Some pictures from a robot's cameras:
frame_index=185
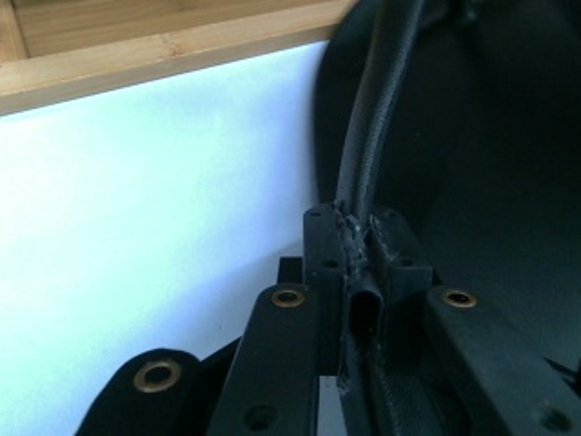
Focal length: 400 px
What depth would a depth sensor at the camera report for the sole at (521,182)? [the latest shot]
7.0 in
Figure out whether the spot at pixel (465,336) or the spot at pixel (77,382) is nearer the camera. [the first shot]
The spot at pixel (465,336)
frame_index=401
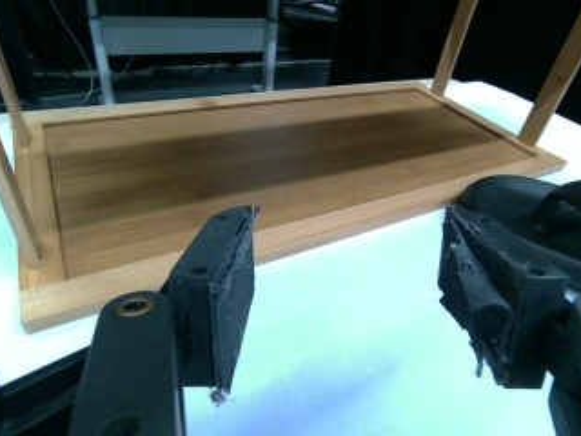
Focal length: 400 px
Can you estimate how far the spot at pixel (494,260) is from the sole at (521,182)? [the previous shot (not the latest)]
1.8 in
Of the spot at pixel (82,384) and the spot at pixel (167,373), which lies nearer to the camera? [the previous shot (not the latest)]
The spot at pixel (167,373)
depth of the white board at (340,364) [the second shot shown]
7.6 in
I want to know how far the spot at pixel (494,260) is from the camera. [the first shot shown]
6.3 in
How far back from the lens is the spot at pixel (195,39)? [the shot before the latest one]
7.7 in
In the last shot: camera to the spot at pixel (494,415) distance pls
7.1 in
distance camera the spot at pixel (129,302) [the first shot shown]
5.3 in
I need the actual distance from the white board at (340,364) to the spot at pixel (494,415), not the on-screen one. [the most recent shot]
3.0 in
